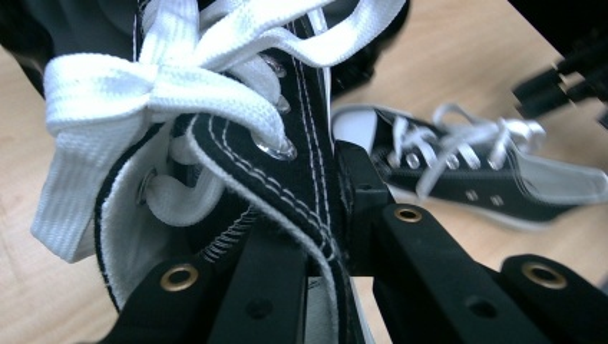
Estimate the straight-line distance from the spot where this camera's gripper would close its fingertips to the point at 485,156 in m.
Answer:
0.198

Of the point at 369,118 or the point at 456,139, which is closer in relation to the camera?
the point at 456,139

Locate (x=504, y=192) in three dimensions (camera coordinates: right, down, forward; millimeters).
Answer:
(170, 17, 263)

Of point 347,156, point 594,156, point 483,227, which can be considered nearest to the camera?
point 347,156

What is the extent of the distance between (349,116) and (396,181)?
73mm

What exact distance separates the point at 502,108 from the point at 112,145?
1.368 feet

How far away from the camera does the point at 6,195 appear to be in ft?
0.847

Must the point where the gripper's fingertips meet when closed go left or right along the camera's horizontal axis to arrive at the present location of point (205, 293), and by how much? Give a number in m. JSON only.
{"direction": "left", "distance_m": 0.028}

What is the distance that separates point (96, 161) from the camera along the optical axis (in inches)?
3.09

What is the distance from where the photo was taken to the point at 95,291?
245 millimetres

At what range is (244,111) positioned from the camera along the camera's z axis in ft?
0.260

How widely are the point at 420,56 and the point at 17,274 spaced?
44.9 cm

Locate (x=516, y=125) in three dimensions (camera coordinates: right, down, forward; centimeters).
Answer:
(17.0, -3.7, 24.6)

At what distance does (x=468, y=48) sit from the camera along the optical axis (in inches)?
15.61

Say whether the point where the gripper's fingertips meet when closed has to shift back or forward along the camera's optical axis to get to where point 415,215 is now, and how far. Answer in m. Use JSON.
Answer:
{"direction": "back", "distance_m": 0.035}

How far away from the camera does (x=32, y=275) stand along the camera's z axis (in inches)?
9.53

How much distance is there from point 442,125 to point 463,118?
0.098 metres

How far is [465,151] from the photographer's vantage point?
0.842ft

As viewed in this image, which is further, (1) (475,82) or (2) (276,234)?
(1) (475,82)

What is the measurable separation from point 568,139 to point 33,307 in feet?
1.832

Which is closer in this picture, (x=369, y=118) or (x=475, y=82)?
(x=369, y=118)

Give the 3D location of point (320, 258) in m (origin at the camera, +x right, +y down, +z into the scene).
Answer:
(0.004, 0.020, 0.071)

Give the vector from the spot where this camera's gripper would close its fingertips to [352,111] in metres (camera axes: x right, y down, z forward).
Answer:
(0.035, -0.060, 0.182)

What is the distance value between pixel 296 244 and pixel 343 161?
38mm

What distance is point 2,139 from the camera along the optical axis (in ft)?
0.893

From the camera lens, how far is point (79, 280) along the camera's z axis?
246 mm

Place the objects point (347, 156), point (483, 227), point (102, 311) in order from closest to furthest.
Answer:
point (347, 156)
point (102, 311)
point (483, 227)
